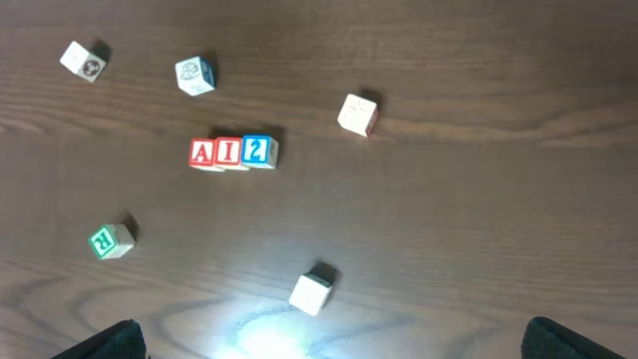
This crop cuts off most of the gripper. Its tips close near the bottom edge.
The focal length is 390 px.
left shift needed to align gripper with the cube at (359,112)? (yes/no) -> No.
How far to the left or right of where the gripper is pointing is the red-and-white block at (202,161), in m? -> Left by 0.137 m.
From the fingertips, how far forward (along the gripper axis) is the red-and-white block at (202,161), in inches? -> Approx. 12.9 in.
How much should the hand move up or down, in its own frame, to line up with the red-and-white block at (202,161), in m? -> Down by 0.058 m.
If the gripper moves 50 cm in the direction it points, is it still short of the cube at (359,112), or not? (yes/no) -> No.
